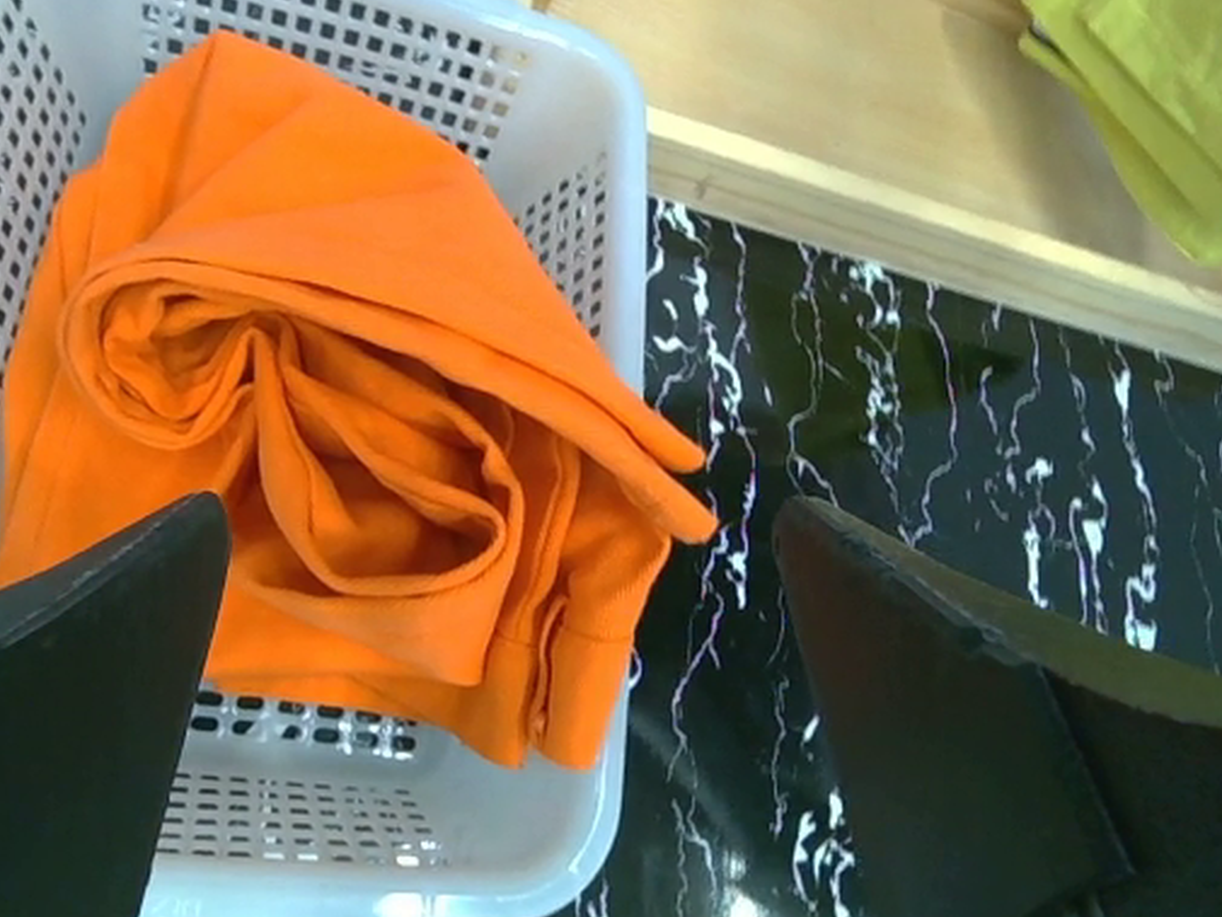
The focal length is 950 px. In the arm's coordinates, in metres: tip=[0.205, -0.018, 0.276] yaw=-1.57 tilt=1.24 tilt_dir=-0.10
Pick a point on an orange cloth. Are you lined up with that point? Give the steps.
Orange cloth: at (456, 407)
Where the gripper would land if it went straight down: (361, 614)
Gap right in the image ~ 0.024 m
Gap up in the image ~ 0.065 m
Image right, in the arm's axes = (cos(yaw), sin(yaw)) = (cos(-1.57), sin(-1.57)) = (0.001, -1.000)
Image up, in the arm's axes = (-sin(yaw), cos(yaw)) = (1.000, 0.001)
Move = gap right * image right + gap up * image up = 0.024 * (0.001, -1.000) + 0.065 * (1.000, 0.001) = (0.065, -0.024) m
Goal = tip + move = (0.205, -0.018) + (0.065, -0.024) = (0.270, -0.042) m
Length of the move = sqrt(0.065**2 + (-0.024)**2) = 0.069 m
Lined up (within 0.02 m)? 0.069 >= 0.02, so no
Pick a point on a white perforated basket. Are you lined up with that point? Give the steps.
White perforated basket: at (315, 819)
Where the gripper would land if it went straight down: (361, 614)
Gap right in the image ~ 0.000 m
Gap up in the image ~ -0.061 m
Image right, in the arm's axes = (cos(yaw), sin(yaw)) = (cos(-1.57), sin(-1.57)) = (0.001, -1.000)
Image up, in the arm's axes = (-sin(yaw), cos(yaw)) = (1.000, 0.001)
Move = gap right * image right + gap up * image up = 0.000 * (0.001, -1.000) + (-0.061) * (1.000, 0.001) = (-0.061, 0.000) m
Goal = tip + move = (0.205, -0.018) + (-0.061, 0.000) = (0.144, -0.018) m
Length of the move = sqrt((-0.061)**2 + 0.000**2) = 0.061 m
Lined up (within 0.02 m)? 0.061 >= 0.02, so no
